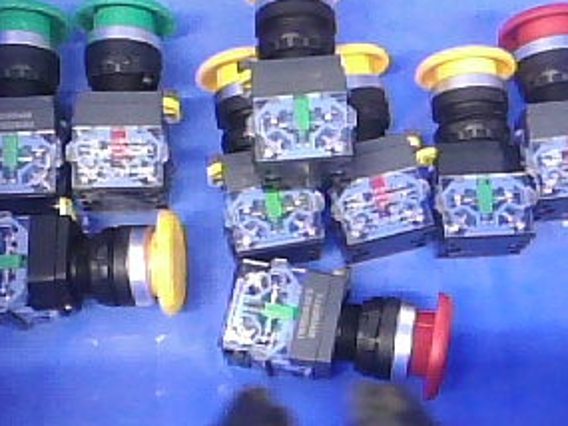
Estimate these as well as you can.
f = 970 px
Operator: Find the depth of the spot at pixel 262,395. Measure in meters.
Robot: Looks like 0.12 meters.
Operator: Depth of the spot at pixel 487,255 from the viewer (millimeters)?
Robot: Looks like 370 millimeters.
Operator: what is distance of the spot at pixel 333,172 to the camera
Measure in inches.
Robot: Close to 13 inches.
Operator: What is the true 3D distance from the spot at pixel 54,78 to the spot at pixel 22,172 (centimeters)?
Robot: They're about 4 centimeters apart.
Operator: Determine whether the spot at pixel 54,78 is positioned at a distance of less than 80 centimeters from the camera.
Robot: Yes.
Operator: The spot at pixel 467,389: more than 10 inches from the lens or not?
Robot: Yes.
